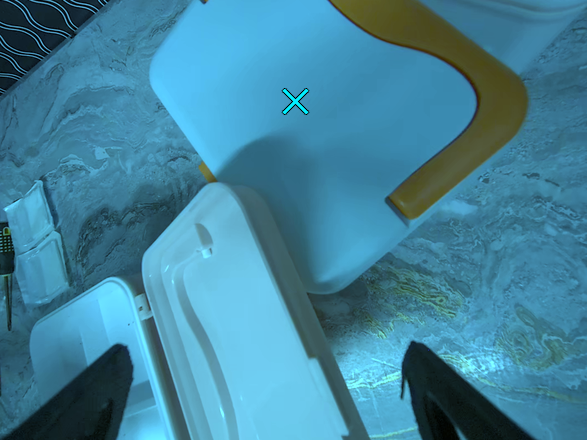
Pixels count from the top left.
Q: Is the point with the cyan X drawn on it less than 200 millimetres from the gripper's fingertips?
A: yes
